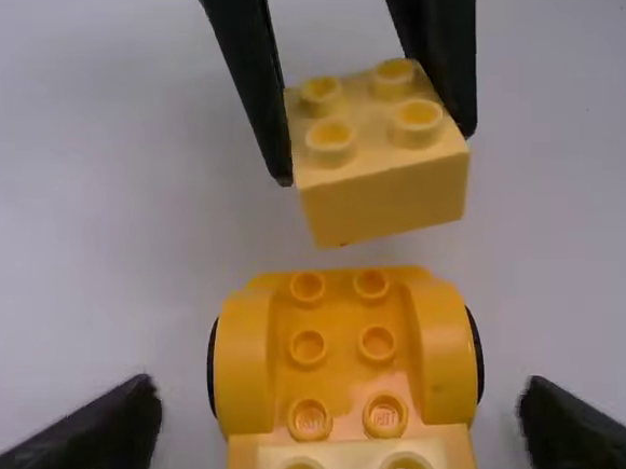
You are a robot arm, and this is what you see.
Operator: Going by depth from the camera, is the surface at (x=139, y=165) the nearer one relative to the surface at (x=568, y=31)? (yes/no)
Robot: yes
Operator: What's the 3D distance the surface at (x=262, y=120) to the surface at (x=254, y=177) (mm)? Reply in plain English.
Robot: Around 89mm, point to point.
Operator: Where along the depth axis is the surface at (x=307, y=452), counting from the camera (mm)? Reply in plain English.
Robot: 68mm or so.
